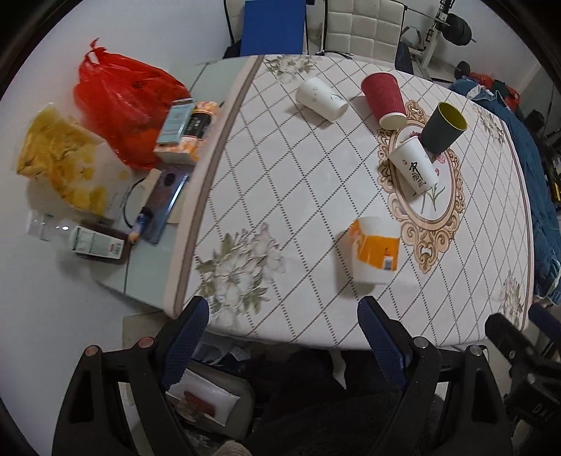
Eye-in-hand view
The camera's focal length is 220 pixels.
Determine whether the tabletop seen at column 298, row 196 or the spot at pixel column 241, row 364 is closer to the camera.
I'd say the tabletop seen at column 298, row 196.

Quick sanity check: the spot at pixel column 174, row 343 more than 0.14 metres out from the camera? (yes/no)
no

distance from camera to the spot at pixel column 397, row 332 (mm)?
Looks like 77 millimetres.

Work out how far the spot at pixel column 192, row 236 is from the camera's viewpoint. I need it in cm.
Somewhere near 37.0 centimetres.

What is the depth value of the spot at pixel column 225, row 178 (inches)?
That's 15.2 inches.

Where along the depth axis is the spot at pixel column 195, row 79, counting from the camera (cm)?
I'd estimate 46.7 centimetres.

